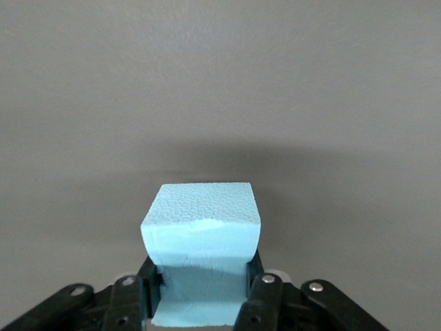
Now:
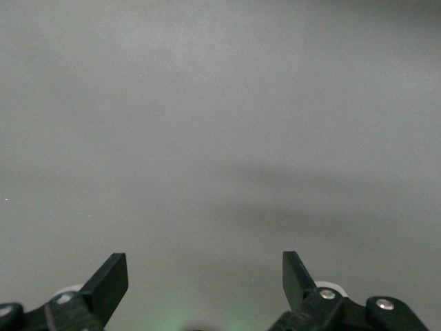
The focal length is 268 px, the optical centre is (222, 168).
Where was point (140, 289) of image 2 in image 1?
out of view
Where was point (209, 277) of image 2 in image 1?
out of view
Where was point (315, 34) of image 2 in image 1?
out of view
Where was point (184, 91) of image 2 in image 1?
[118, 69]
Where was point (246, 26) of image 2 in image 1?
out of view
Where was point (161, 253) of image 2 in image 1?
out of view
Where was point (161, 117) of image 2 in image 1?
[66, 131]
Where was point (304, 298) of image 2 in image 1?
on the gripper
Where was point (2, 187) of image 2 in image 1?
out of view
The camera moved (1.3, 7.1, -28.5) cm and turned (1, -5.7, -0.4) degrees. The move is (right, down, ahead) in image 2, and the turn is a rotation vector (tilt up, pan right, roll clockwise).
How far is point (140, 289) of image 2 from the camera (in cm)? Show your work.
Match in image 1: out of view, so can't triangulate
Depth by eye ~ 62.2 cm
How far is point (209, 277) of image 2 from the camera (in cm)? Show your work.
Match in image 1: out of view, so can't triangulate
Depth by eye ~ 60.2 cm
